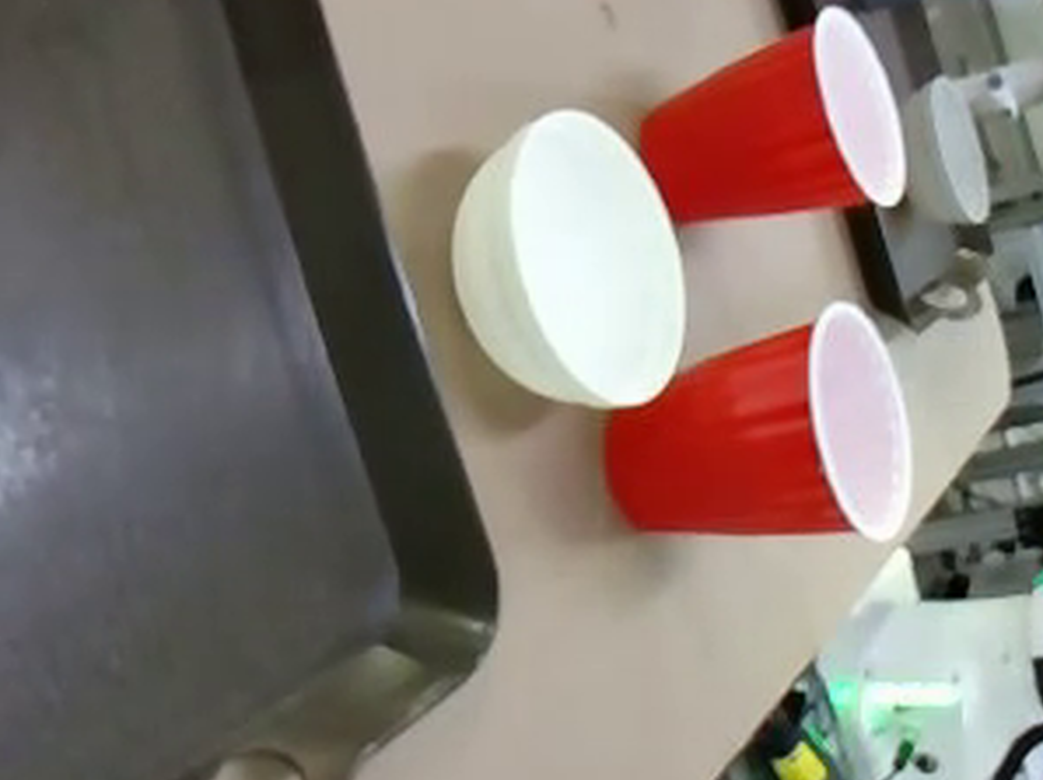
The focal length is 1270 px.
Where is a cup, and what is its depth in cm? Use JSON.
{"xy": [785, 435], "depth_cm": 47.8}
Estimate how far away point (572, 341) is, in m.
0.443
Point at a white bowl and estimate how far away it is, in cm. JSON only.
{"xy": [565, 250], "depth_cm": 46.6}
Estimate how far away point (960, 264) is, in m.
1.038
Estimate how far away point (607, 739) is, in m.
0.492
